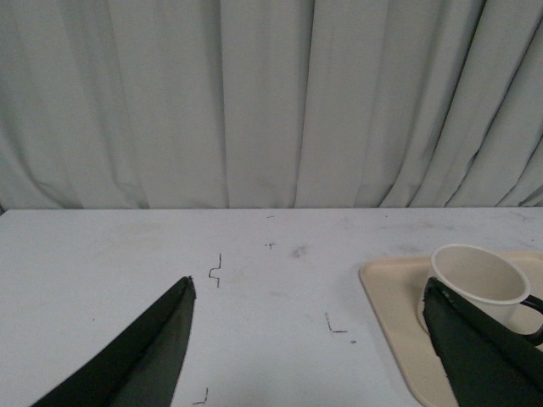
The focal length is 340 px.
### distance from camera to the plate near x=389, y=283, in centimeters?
46 cm

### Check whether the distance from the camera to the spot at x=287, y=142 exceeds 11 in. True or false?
true

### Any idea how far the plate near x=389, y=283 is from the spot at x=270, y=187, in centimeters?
25 cm

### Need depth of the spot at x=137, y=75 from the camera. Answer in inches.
18 in

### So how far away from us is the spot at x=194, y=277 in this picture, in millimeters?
466 mm

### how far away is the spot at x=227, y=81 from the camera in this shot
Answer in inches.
18 in

